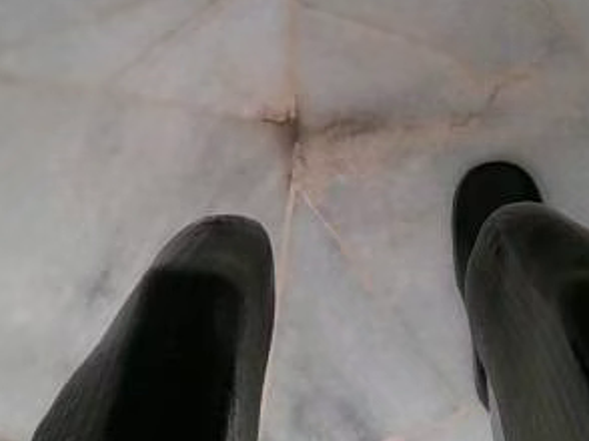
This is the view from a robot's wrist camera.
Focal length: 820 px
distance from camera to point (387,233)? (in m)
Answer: Approx. 0.659 metres
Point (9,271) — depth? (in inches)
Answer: Approx. 29.3 inches
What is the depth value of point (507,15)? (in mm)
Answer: Approx. 625 millimetres
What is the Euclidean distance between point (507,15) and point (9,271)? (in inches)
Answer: Approx. 19.2 inches
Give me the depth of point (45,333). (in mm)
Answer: Approx. 741 millimetres
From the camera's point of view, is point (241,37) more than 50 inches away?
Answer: No
